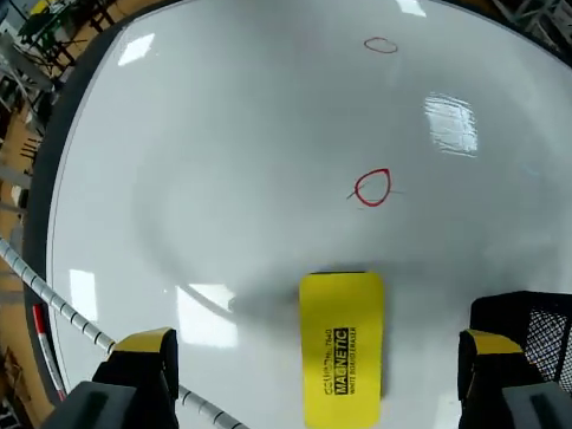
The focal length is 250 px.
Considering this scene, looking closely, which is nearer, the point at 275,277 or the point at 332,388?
the point at 332,388

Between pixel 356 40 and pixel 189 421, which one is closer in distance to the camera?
pixel 189 421

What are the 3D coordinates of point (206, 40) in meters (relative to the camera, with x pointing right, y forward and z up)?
(-0.096, 0.219, 0.193)

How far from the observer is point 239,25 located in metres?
0.219

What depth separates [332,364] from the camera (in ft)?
0.407

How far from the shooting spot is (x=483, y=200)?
157mm

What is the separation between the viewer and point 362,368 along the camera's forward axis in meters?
0.120

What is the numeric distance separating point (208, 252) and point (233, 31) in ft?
0.765

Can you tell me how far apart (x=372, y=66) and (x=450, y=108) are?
0.266 feet

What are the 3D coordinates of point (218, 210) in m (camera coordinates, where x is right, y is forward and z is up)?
(-0.050, 0.178, 0.003)

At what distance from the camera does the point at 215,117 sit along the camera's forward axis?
0.194m

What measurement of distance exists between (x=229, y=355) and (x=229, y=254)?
0.074 meters

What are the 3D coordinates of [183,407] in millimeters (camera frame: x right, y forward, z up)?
(-93, 151, -158)

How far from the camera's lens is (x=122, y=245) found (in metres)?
0.183

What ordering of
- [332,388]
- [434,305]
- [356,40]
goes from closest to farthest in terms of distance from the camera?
[332,388] → [434,305] → [356,40]

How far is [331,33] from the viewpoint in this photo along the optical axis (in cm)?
20.3

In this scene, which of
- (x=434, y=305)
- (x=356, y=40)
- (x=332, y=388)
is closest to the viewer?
(x=332, y=388)

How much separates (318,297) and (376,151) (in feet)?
0.371

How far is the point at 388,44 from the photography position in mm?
195

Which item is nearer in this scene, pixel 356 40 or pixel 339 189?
pixel 339 189

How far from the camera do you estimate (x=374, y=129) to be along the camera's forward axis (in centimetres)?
17.7

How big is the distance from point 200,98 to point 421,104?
0.642 feet

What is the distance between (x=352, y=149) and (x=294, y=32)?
0.492 feet
